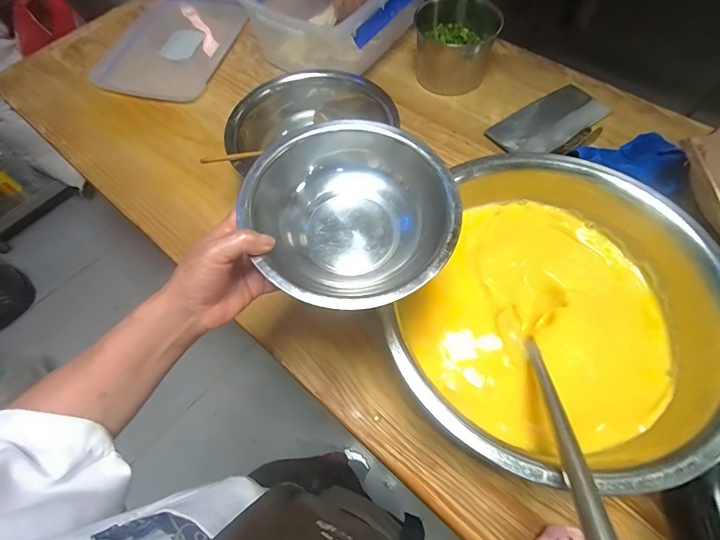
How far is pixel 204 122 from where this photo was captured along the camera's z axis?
2.768 ft

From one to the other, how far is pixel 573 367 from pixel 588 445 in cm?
8.9

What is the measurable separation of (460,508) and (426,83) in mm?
747

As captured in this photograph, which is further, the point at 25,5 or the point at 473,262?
the point at 25,5

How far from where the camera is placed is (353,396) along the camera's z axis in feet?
1.62

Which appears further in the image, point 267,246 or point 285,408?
point 285,408

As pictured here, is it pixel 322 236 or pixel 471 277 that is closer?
pixel 322 236

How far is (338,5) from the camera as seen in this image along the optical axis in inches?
32.64

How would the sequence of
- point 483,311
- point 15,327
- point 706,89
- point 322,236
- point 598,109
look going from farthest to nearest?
point 15,327 → point 706,89 → point 598,109 → point 483,311 → point 322,236

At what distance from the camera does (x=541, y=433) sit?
405 mm

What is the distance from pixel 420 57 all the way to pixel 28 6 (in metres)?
1.64

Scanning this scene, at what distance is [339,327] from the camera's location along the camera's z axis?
0.54 m

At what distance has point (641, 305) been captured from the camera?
468 mm

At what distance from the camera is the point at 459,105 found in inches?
30.09

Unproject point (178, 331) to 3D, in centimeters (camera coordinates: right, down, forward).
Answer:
(-14.8, 5.0, 30.5)

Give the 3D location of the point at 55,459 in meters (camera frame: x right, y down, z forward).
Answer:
(-0.223, 0.139, 0.274)

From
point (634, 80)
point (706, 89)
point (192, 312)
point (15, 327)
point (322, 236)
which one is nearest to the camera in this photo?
point (192, 312)

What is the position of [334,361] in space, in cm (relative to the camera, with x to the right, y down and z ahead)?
(-3.4, 12.6, 51.3)

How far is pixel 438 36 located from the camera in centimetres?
71.0

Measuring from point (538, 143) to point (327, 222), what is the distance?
1.620ft

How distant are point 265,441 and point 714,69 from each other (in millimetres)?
1848

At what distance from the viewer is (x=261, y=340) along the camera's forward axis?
21.04 inches

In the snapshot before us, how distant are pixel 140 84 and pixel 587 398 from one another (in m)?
1.02
